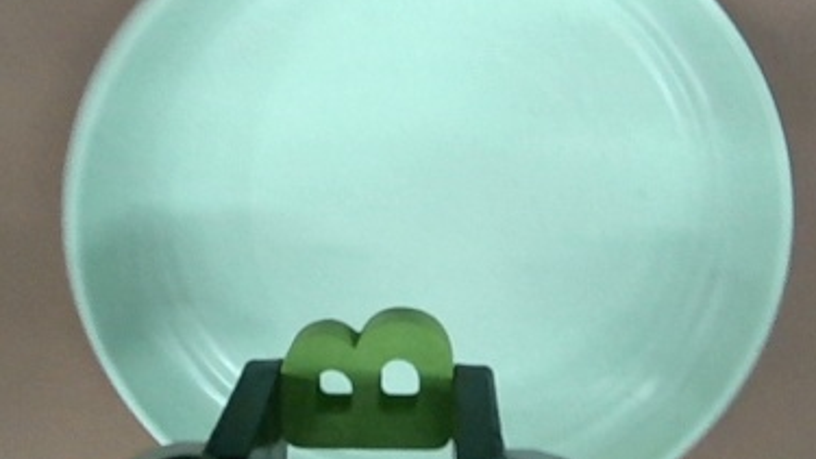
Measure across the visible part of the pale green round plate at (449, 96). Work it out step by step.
Actual size ≈ 19.1 cm
Opposite edges: (77, 124), (790, 223)
Size in the image = √((790 - 77)² + (223 - 124)²) = 720 px
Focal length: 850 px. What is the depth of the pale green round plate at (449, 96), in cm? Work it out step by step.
Distance from the camera = focal length × actual size / size in the image = 850 × 19.1 / 720 = 22.5 cm
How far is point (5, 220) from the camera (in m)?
0.25
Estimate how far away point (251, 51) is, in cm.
23.2
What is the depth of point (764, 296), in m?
0.23
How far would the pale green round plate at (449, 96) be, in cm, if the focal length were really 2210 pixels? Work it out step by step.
Distance from the camera = focal length × actual size / size in the image = 2210 × 19.1 / 720 = 58.6 cm
